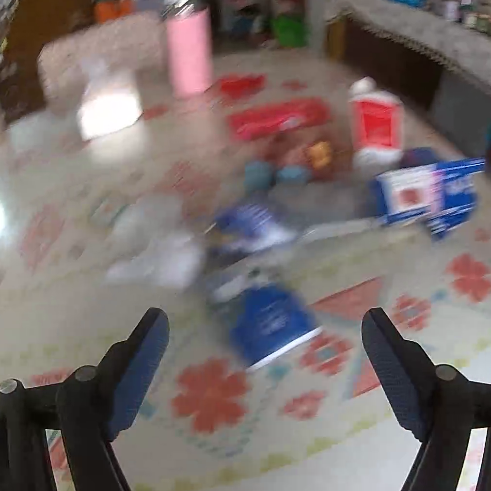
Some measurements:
Tell me which of the tall pink cylinder and the red label is more distant from the lens.

the tall pink cylinder

Taking depth into account, what's the distance between the red flat packet at (278, 118) and the tall pink cylinder at (188, 55)?

20.3 cm

Which sits in front relative to the camera, the crumpled white wrapper or the patterned rug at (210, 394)?

the patterned rug

The small blue carton: how wide?

5.1 cm

